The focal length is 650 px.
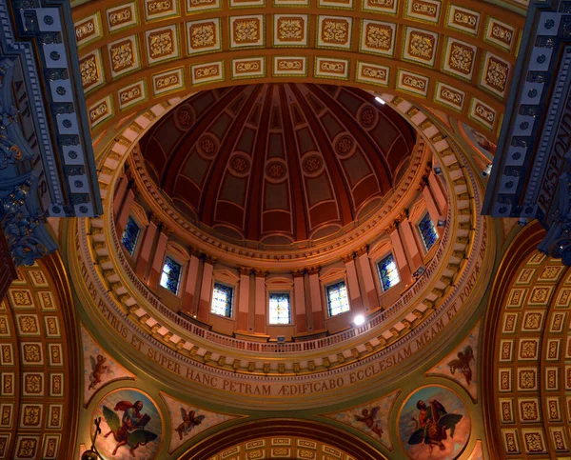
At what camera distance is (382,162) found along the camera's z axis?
30672 mm

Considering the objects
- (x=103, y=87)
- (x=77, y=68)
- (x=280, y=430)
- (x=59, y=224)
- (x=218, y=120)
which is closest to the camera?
(x=77, y=68)

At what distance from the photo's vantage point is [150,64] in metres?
14.2

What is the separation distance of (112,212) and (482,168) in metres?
12.3

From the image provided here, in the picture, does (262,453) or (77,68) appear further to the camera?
(262,453)

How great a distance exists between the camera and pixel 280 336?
26016 mm

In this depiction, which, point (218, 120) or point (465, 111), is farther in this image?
point (218, 120)

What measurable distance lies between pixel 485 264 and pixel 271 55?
9.89 m

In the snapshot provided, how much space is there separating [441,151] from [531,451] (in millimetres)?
10018

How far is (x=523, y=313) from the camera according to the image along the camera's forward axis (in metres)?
20.0

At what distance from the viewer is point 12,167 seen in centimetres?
1071

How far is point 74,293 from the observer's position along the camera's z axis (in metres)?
19.8

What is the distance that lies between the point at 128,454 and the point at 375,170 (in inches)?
666

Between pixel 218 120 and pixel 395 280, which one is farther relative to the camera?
pixel 218 120

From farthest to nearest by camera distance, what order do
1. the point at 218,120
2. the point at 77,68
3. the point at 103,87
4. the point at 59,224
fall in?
the point at 218,120 > the point at 59,224 > the point at 103,87 > the point at 77,68

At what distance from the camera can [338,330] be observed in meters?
25.8

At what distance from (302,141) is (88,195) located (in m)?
21.7

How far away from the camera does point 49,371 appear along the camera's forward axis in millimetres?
20125

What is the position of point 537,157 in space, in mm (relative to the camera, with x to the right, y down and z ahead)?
(4841, -1391, 12422)

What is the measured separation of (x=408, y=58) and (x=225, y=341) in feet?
45.8

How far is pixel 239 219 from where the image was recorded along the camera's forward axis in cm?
3219

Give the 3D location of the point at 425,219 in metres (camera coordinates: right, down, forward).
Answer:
(5.57, -0.42, 25.61)

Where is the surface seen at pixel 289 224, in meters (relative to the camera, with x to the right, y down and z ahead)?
(0.21, -0.29, 32.38)
